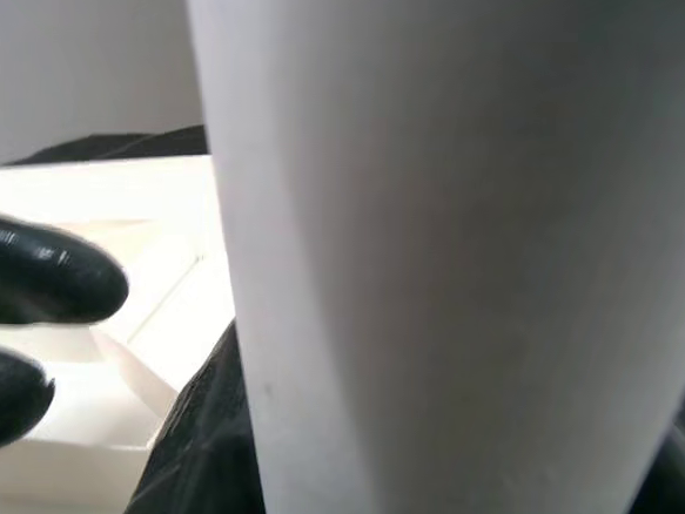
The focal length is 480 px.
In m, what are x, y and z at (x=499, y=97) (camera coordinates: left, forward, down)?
(-0.015, 0.043, -0.015)

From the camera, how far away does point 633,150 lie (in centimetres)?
4.5

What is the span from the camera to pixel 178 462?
6.1 cm

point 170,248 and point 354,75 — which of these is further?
point 170,248

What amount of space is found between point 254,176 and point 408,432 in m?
0.04

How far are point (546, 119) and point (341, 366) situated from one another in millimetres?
36

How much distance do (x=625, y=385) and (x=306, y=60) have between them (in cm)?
5.3

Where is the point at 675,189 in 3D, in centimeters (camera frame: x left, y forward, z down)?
(-3.4, 4.7, -0.7)

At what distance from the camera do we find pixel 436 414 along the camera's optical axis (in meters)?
0.06

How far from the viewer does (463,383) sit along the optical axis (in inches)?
2.23

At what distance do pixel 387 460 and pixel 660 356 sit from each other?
0.04 metres

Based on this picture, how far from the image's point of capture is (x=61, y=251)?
0.10 meters

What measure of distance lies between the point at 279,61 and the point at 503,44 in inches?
0.86

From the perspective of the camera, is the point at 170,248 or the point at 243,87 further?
the point at 170,248

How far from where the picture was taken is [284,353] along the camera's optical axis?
6.1 centimetres

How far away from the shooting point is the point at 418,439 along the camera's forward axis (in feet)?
0.20

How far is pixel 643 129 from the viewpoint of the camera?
0.145ft

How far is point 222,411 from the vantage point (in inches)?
2.58

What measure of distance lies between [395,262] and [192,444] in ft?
0.12

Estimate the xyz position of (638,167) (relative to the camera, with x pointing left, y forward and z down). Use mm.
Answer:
(-29, 46, -9)
